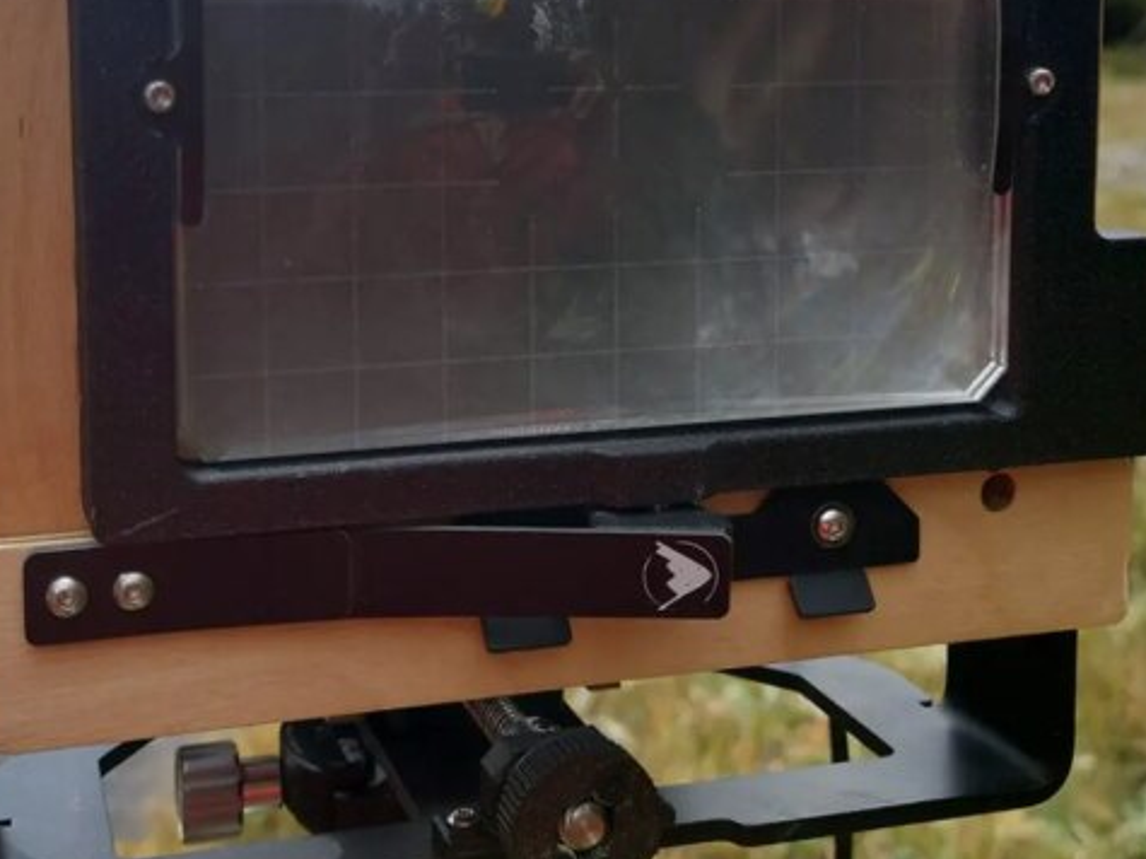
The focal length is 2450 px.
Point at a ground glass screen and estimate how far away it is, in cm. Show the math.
Position in the image: (582, 76)
Endpoints: (203, 112), (990, 39)
Size in pixels = √((990 − 203)² + (112 − 39)²) = 790 px
Physical size ≈ 11.0 cm
Distance = focal length × physical size ÷ size in pixels = 2450 × 11.0 ÷ 790 = 34.1 cm
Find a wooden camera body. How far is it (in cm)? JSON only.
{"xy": [536, 56], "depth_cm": 33.8}
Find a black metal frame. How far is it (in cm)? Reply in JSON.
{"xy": [413, 855], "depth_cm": 35.0}
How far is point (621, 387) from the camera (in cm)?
34.9
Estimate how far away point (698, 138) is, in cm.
34.8
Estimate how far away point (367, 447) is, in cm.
33.4
